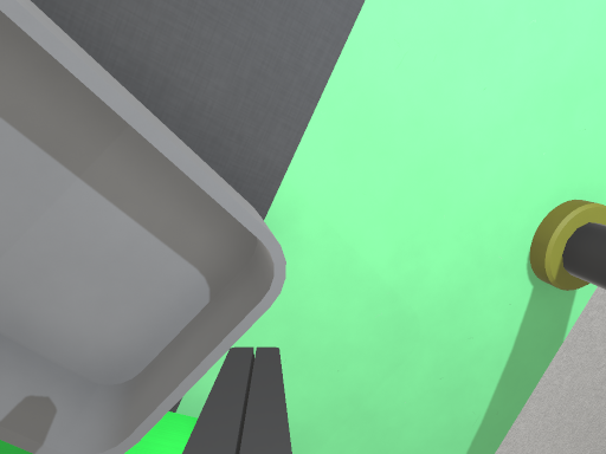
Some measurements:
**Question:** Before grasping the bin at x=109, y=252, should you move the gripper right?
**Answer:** no

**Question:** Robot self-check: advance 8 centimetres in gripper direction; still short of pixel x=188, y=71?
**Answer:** yes

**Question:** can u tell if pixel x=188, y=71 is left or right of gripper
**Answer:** left

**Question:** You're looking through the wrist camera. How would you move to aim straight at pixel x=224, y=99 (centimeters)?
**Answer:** 3.5 centimetres left / 6.0 centimetres up

